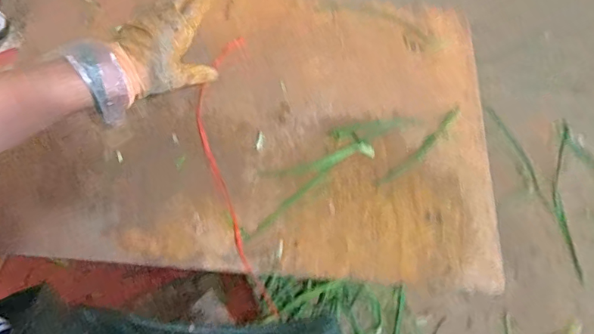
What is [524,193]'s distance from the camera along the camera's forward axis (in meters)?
0.988

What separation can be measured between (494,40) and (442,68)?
569 millimetres

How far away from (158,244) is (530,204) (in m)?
0.779

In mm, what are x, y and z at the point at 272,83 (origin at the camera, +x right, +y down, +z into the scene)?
(-35, -112, 597)

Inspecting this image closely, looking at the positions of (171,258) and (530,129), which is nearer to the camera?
(171,258)

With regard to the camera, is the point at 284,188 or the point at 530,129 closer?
the point at 284,188

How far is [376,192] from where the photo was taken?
57.5 centimetres

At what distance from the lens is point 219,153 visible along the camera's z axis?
0.554m

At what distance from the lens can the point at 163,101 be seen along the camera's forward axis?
55.9 centimetres

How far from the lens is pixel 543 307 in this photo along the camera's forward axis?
0.915 metres

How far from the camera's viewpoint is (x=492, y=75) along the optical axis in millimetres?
1065

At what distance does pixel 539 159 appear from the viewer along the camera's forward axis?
1.016m

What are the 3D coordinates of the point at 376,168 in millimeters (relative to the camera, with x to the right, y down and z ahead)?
(96, 0, 582)

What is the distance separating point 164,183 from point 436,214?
332 millimetres

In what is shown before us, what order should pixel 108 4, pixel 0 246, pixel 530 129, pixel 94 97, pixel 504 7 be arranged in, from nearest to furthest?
pixel 94 97 → pixel 0 246 → pixel 108 4 → pixel 530 129 → pixel 504 7

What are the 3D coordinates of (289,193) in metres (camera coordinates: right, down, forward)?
(-0.012, 0.031, 0.558)

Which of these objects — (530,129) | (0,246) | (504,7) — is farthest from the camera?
(504,7)

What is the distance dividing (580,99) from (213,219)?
0.937m

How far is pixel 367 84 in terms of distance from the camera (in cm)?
61.7

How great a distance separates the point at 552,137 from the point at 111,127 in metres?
0.918

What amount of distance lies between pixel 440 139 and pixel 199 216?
1.055 ft

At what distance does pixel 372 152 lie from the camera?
58.5cm

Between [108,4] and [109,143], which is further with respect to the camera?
[108,4]
